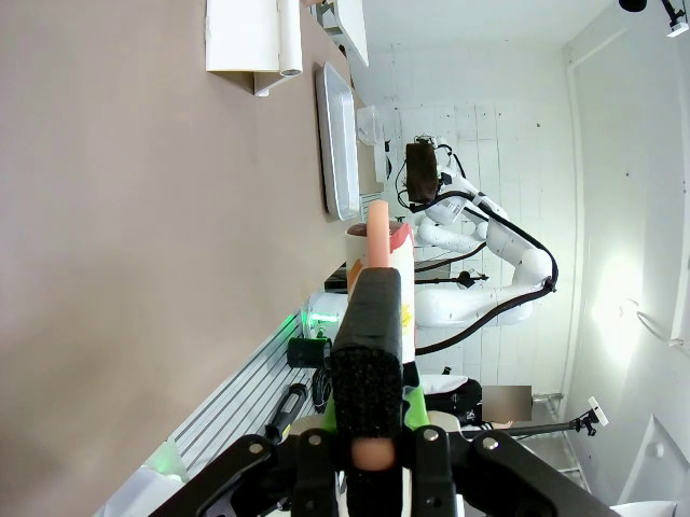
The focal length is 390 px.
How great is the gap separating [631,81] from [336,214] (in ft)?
9.170

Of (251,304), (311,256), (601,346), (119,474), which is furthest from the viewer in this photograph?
(601,346)

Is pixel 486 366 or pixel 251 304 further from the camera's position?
pixel 486 366

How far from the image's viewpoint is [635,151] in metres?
2.280

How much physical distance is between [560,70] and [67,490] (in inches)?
172.65

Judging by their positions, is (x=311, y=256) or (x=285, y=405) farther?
(x=285, y=405)

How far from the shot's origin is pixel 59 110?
0.194m

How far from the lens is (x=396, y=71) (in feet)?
12.231

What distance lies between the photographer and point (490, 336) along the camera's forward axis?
4163 millimetres

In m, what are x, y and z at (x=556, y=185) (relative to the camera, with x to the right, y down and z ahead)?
(2.168, -0.805, 3.554)

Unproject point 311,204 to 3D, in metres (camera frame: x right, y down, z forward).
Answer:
(-0.065, -0.115, 0.736)

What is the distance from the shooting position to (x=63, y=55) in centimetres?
18.7

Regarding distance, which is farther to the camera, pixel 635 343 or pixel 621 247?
pixel 621 247

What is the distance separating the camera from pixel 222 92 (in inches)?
16.08

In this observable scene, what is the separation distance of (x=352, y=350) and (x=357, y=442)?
3.1 centimetres

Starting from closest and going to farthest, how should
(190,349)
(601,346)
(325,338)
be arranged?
(190,349) < (325,338) < (601,346)

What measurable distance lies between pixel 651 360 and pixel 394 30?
360.1 cm

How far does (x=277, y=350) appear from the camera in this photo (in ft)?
3.005

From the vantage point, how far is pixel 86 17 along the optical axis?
199 mm

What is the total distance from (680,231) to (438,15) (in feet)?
8.507

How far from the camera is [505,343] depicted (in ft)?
13.567

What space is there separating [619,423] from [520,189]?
2478 millimetres

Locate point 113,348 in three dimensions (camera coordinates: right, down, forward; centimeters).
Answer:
(-17.0, 6.2, 24.8)
